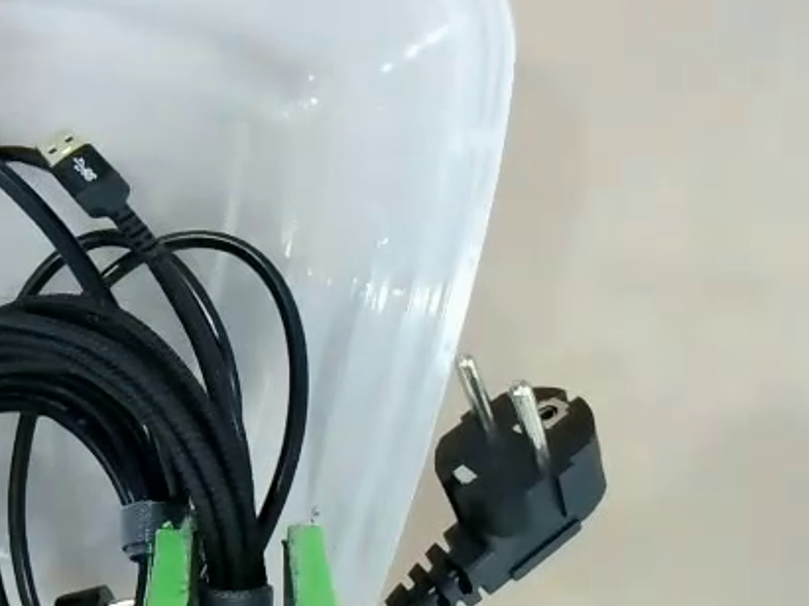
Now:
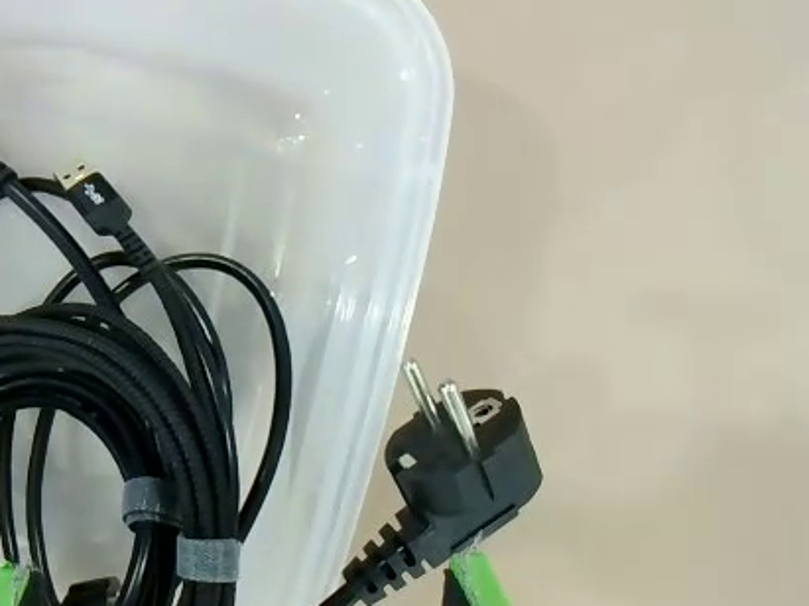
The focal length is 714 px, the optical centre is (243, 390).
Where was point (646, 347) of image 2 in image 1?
[673, 334]
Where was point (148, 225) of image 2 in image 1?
[146, 202]
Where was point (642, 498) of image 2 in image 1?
[665, 493]
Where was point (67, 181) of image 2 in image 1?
[53, 156]
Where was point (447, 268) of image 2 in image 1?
hidden
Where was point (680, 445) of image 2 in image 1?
[704, 437]
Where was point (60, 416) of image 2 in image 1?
[43, 421]
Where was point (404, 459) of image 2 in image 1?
[461, 472]
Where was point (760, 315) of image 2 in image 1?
[786, 301]
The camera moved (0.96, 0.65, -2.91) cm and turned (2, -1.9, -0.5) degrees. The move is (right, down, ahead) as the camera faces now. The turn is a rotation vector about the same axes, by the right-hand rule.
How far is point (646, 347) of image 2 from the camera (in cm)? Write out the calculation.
Same point in image 1: (673, 334)
Lens distortion: too large to triangulate
Estimated depth ≈ 29.6 cm
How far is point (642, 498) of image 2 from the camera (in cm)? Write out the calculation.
Same point in image 1: (665, 493)
Lens distortion: too large to triangulate
Estimated depth ≈ 31.2 cm
